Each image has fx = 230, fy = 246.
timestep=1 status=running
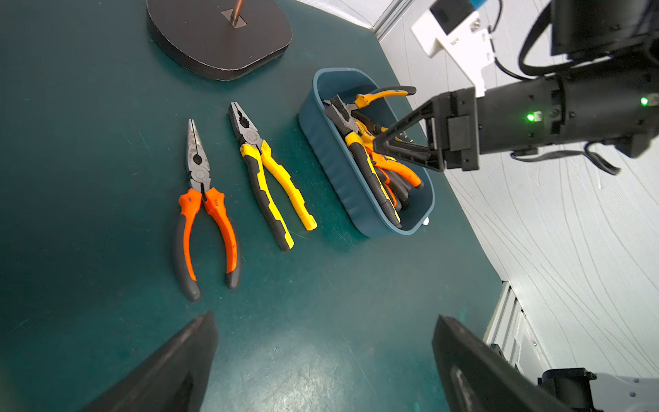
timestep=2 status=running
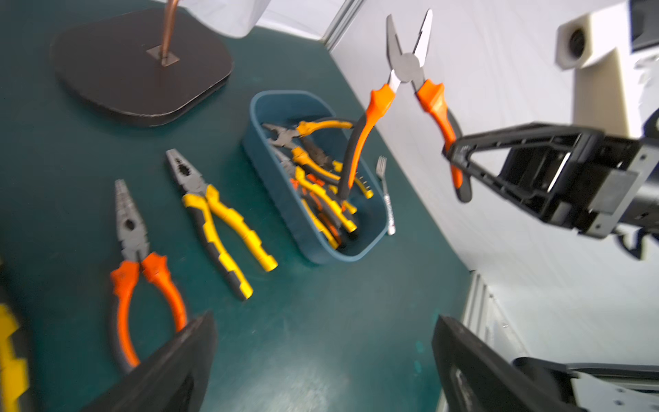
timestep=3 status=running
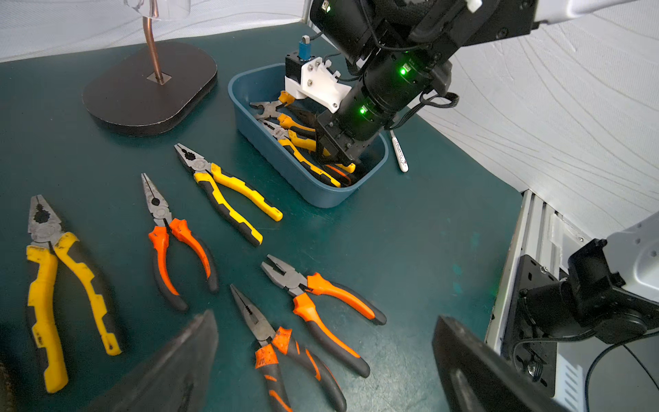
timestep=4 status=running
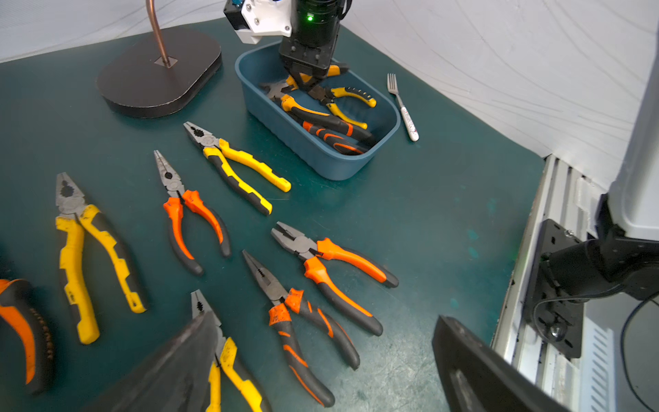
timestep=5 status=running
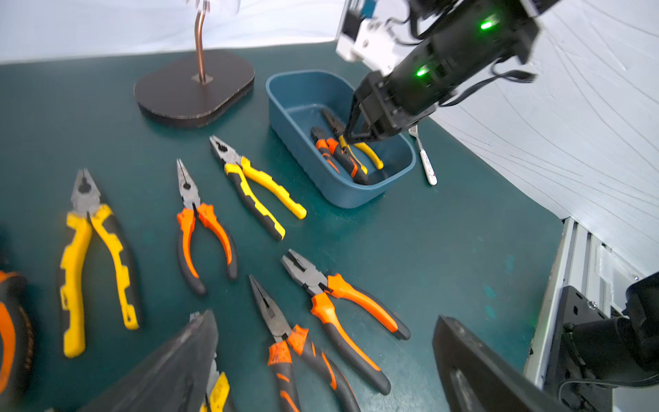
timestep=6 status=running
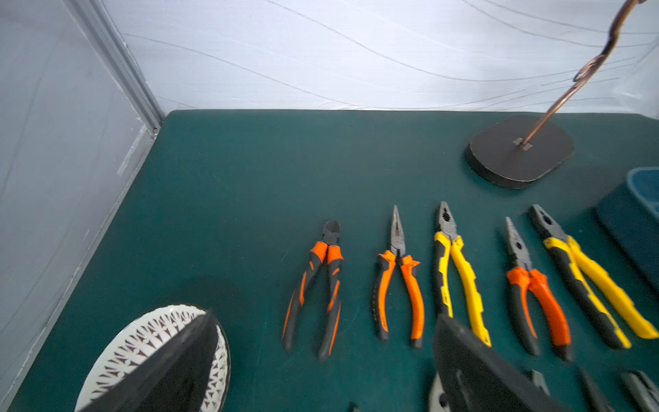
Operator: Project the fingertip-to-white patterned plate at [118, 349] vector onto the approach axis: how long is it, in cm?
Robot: 7
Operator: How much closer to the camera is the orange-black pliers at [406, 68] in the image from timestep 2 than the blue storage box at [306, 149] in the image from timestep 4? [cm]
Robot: 14
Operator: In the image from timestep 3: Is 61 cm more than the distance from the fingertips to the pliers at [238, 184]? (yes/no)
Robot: Yes.
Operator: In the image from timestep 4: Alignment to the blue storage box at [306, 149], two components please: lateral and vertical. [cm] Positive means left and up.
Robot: +3, +0
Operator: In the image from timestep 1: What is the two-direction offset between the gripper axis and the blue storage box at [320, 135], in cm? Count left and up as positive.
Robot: +1, +2
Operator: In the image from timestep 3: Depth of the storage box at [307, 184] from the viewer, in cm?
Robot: 31
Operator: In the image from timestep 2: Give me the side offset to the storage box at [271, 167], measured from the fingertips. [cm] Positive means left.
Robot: +7
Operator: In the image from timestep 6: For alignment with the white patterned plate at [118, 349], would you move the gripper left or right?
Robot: left
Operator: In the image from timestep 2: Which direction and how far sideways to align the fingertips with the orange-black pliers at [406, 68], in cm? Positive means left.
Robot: -6
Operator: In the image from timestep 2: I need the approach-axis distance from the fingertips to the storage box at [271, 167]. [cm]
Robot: 22
